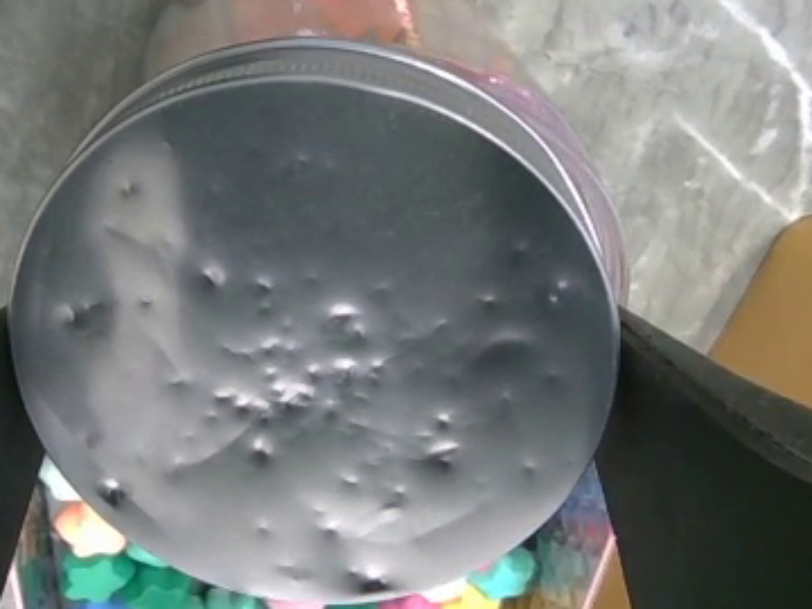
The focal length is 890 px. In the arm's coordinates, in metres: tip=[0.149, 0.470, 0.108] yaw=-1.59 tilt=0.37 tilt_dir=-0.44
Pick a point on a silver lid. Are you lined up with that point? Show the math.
Silver lid: pixel (314, 316)
Going straight down, the gripper lands at: (317, 320)
Gap right in the image ~ -0.003 m
Gap up in the image ~ 0.023 m
Image right, in the arm's axes = (cos(yaw), sin(yaw)) = (cos(-1.59), sin(-1.59)) = (-0.019, -1.000)
Image up, in the arm's axes = (-sin(yaw), cos(yaw)) = (1.000, -0.019)
Move = gap right * image right + gap up * image up = -0.003 * (-0.019, -1.000) + 0.023 * (1.000, -0.019) = (0.023, 0.003) m
Target = tip + move = (0.149, 0.470) + (0.023, 0.003) = (0.172, 0.473) m
Distance to move = sqrt(0.023**2 + 0.003**2) = 0.023 m
Lined up (within 0.02 m)? 0.023 >= 0.02, so no
